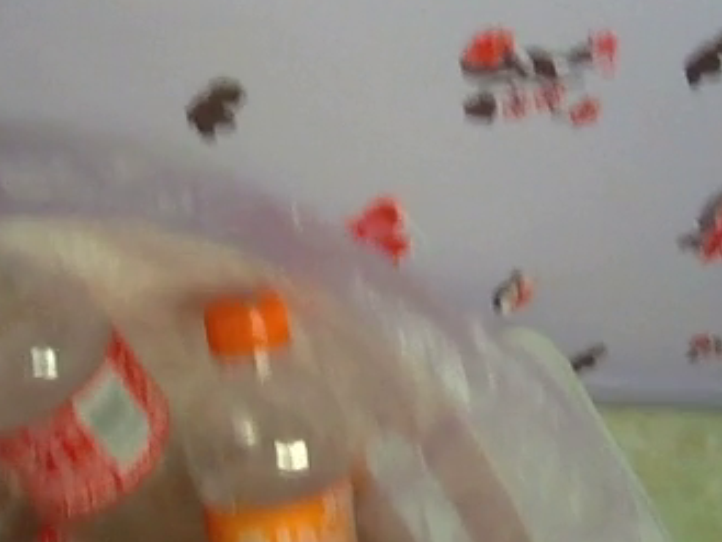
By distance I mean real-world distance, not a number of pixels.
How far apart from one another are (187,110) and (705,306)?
526mm

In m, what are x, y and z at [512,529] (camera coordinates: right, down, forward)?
(0.050, 0.086, 0.284)

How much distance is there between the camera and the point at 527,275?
0.720 meters

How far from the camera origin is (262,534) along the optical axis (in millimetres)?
299

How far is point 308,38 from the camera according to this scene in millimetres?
514

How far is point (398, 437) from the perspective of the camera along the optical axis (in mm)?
312

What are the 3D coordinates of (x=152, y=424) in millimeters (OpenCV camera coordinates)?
(-75, 55, 302)

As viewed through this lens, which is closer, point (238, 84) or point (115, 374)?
point (115, 374)

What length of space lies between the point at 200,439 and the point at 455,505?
0.097m

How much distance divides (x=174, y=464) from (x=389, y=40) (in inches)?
12.17

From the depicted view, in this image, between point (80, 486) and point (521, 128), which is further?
point (521, 128)

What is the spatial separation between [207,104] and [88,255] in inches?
9.84

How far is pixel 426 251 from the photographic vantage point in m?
0.670

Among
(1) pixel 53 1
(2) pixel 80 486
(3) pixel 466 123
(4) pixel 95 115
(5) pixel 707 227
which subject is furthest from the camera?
(5) pixel 707 227

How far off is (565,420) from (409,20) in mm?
305

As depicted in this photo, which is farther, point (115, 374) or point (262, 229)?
point (262, 229)

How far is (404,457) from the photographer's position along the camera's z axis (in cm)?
31.1

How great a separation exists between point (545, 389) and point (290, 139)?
0.307m

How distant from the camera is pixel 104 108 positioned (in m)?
0.509

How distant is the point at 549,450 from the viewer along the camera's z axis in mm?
292

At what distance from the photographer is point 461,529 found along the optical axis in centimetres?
29.6

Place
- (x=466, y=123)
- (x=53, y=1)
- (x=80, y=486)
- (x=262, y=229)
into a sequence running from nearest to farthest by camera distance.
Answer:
(x=80, y=486)
(x=262, y=229)
(x=53, y=1)
(x=466, y=123)

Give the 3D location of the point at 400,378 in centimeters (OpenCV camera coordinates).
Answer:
(1.4, 3.9, 30.9)
